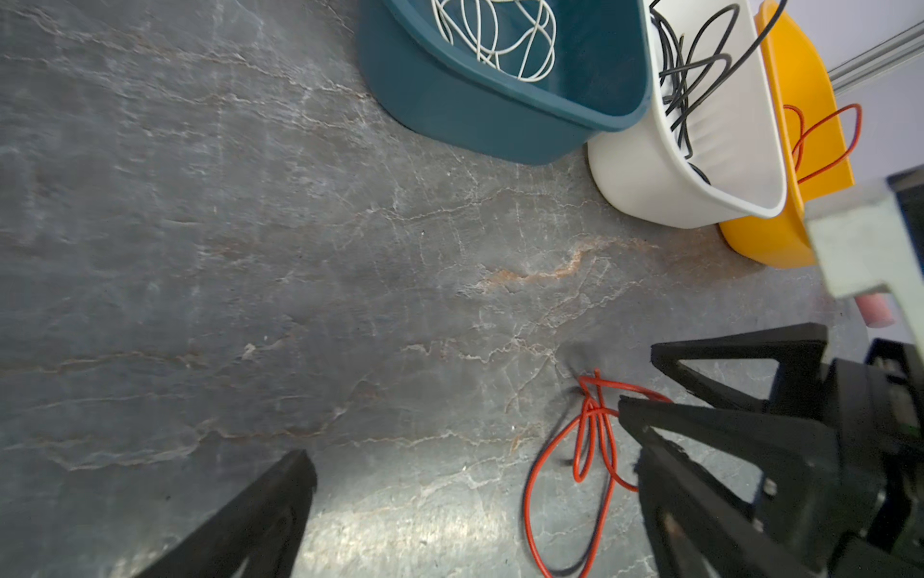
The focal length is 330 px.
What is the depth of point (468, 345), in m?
0.18
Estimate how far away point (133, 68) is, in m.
0.13
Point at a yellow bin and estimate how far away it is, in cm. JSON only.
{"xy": [771, 242], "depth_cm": 29.4}
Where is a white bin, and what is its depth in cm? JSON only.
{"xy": [649, 183], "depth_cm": 20.8}
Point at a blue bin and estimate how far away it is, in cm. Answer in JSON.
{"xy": [511, 119], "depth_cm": 15.6}
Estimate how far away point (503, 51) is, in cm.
20.8
